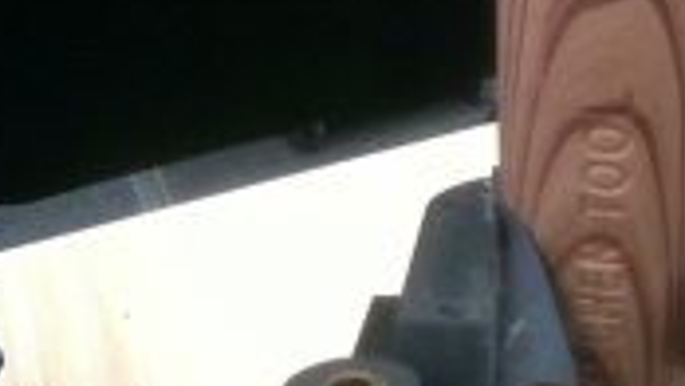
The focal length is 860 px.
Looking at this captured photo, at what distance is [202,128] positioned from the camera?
143.5 cm

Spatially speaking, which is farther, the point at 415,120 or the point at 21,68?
the point at 415,120

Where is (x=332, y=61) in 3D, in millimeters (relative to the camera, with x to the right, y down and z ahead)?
(-9, -216, 1434)

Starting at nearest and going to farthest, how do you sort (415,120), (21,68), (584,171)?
1. (584,171)
2. (21,68)
3. (415,120)

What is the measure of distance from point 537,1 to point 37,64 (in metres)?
1.28

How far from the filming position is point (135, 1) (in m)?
1.26

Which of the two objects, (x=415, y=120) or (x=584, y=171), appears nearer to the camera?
(x=584, y=171)

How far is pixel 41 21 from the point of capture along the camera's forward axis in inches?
48.70

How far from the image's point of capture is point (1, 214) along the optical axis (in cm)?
152.4

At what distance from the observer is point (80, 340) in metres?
0.53

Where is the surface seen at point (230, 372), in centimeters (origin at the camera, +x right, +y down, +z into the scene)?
(-5.9, 10.0, 50.1)

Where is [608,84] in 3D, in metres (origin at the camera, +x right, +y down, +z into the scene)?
(0.024, -0.010, 0.075)

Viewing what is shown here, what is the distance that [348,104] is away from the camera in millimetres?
1506

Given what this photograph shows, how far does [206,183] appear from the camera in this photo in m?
1.56

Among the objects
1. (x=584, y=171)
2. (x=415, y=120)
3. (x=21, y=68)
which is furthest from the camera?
(x=415, y=120)

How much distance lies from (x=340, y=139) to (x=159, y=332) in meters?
1.12

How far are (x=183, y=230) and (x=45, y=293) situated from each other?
8.9cm

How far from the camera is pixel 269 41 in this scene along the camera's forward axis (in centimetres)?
136.9

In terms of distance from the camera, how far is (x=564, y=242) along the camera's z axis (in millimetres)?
82

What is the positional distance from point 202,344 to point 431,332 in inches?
18.05

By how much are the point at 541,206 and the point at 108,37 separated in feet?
4.15

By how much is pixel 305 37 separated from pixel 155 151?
29.7 centimetres
